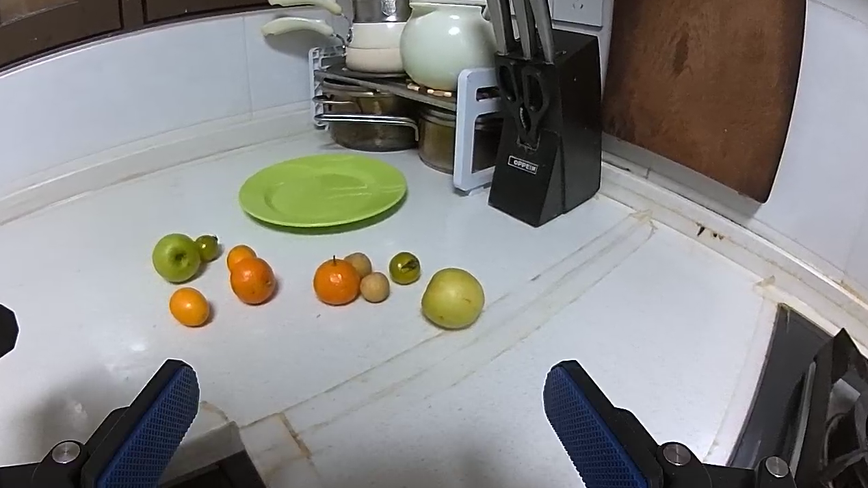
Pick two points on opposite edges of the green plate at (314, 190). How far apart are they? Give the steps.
Physical size ≈ 22.3 cm
Edge pixels: (238, 195), (406, 186)
Apparent size = √((406 − 238)² + (195 − 186)²) = 168 px
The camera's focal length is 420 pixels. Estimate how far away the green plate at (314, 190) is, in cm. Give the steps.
Distance = focal length × physical size ÷ apparent size = 420 × 22.3 ÷ 168 = 55.8 cm
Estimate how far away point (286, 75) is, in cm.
77.0
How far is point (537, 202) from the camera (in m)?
0.48
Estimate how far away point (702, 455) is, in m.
0.21
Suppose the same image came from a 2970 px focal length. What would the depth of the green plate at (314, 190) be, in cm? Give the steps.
Distance = focal length × physical size ÷ apparent size = 2970 × 22.3 ÷ 168 = 394.2 cm
